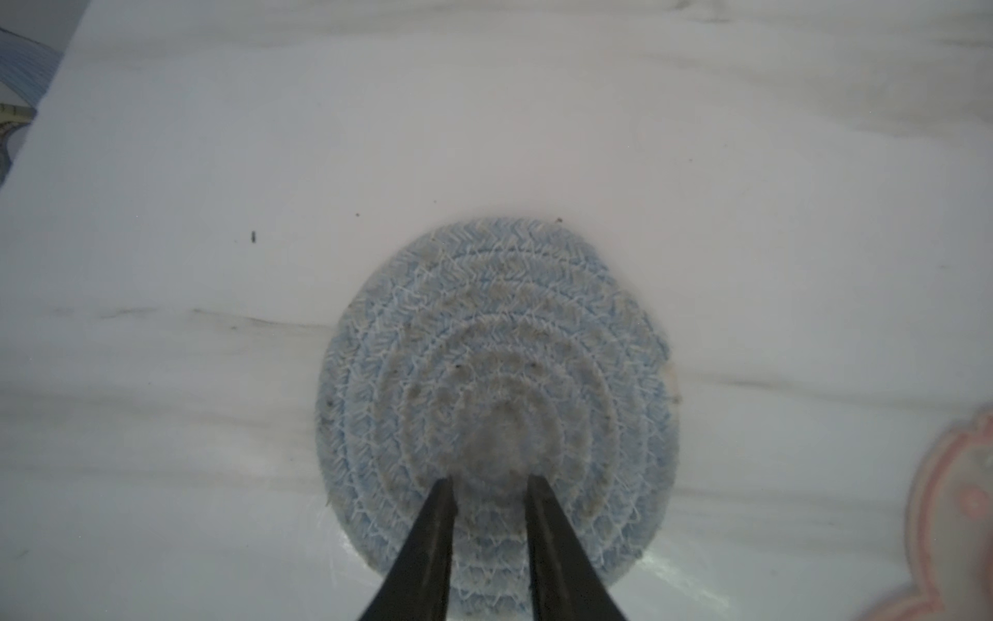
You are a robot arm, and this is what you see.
[INFO] the grey-blue knitted round seen at 495,343 depth estimate: 3.9 inches.
[INFO] jaw alignment to the grey-blue knitted round seen at 495,343: Right: 0.0 inches and up: 1.3 inches.
